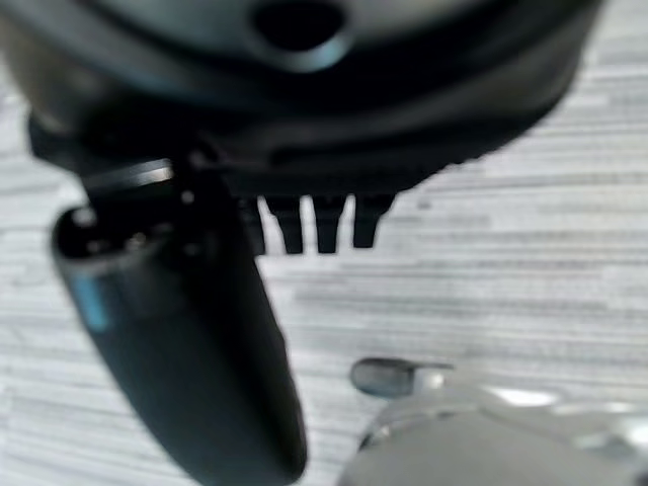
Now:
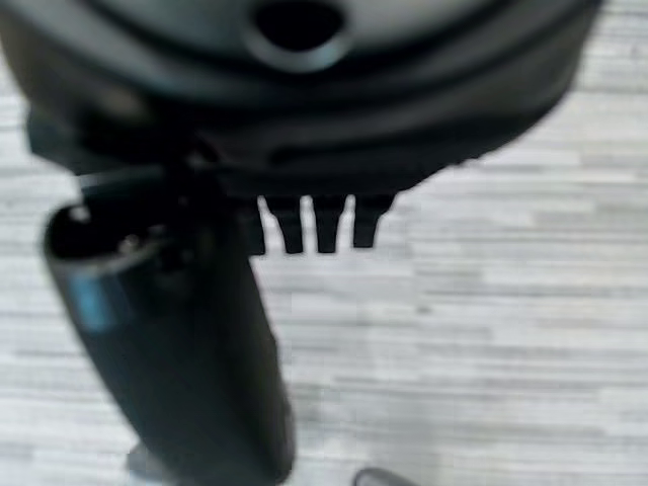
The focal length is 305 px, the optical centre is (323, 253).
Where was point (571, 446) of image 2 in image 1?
[567, 314]
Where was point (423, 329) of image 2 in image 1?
[421, 217]
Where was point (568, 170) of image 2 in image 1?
hidden
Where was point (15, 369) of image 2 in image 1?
hidden
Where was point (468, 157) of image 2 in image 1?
on the gripper
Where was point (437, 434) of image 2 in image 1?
[432, 305]
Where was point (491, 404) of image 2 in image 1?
[485, 279]
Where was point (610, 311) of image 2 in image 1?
[618, 189]
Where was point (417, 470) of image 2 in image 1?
[412, 333]
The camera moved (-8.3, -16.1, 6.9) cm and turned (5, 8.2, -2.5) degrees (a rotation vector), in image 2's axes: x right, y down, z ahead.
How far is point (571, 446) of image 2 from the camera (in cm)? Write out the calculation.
Match in image 1: (567, 314)
Lens distortion: small
Corrected for the turn = (567, 314) rotated by (-5, -8.2, 2.5) degrees = (503, 344)
Shift in y = 344 − 446 = -102 px
Pixels from centre = 344 − 253 = 91 px
Depth = (focal length × move down − pixels from centre × move ahead) / shift = (305 × (-16.1) − 91 × 6.9) / (-102) = (-4910.5 − 627.9) / (-102) = -5538.4 / (-102) = 54.3 cm
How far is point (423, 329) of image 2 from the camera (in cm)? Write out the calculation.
Match in image 1: (421, 217)
Lens distortion: small
Corrected for the turn = (421, 217) rotated by (-5, -8.2, 2.5) degrees = (375, 248)
Shift in y = 248 − 329 = -81 px
Pixels from centre = 248 − 253 = -5 px
Depth = (focal length × move down − pixels from centre × move ahead) / shift = (305 × (-16.1) − (-5) × 6.9) / (-81) = (-4910.5 − (-34.5)) / (-81) = -4876 / (-81) = 60.2 cm
